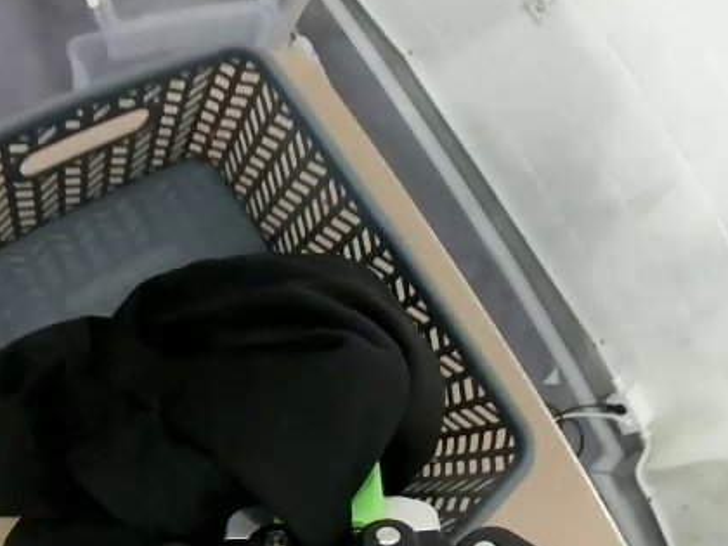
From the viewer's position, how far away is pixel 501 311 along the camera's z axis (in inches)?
66.67

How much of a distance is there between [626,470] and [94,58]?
1.778m

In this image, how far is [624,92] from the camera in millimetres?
1310

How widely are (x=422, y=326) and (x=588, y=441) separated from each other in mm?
1507

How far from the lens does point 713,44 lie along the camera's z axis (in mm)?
1099

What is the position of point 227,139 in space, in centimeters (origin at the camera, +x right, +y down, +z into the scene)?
(-9.2, -9.1, 41.2)

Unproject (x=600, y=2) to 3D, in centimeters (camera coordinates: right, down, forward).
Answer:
(53.7, -60.2, 125.0)

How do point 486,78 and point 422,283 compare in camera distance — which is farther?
point 486,78

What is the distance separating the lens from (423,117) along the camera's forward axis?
177.8 cm

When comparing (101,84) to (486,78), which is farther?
(486,78)

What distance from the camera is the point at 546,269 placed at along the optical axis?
1708 mm

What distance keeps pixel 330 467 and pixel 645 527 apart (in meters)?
1.857

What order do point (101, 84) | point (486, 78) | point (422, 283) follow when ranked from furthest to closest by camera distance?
point (486, 78), point (422, 283), point (101, 84)

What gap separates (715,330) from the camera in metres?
1.363

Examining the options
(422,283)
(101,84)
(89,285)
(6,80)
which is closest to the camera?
(101,84)

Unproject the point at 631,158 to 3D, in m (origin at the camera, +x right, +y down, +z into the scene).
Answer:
(0.633, -0.267, 1.370)

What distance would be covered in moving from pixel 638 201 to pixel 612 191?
0.244 ft

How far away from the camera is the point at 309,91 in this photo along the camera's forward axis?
51.5 cm

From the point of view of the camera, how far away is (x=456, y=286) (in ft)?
1.678

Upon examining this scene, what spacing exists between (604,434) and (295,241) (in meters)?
1.549

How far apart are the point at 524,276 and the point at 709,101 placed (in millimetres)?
754

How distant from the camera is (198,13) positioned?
1405 millimetres

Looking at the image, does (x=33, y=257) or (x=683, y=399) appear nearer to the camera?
(x=33, y=257)
